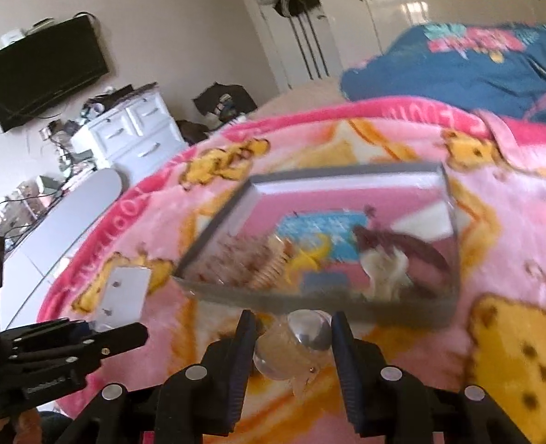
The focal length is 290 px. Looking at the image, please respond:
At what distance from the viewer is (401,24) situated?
1.849m

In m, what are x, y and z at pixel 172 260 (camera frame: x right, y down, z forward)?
(-0.157, 0.057, 0.420)

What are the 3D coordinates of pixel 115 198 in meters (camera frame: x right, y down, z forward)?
(-0.783, -0.133, 1.254)

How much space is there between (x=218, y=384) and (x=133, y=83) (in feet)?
7.117

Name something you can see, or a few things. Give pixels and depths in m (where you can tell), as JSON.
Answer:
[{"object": "card", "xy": [125, 293], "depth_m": 0.207}, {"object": "tray", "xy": [328, 310]}, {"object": "clear flower hair clip", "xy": [295, 345]}, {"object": "wall TV", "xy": [46, 69]}, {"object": "white dresser", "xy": [128, 129], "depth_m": 1.365}]

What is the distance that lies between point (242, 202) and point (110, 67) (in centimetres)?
182.4

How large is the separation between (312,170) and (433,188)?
178 millimetres

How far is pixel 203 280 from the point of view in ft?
1.008

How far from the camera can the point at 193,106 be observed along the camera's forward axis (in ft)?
7.278

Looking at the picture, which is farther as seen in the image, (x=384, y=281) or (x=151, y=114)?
(x=151, y=114)

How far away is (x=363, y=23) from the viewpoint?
1997 millimetres

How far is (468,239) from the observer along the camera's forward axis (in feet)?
0.824

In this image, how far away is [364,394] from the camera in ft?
0.211

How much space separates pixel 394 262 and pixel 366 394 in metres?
0.182

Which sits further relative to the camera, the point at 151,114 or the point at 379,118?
the point at 151,114

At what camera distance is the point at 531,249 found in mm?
200

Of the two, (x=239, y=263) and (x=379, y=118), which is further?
(x=379, y=118)

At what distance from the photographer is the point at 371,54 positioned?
2.166 m
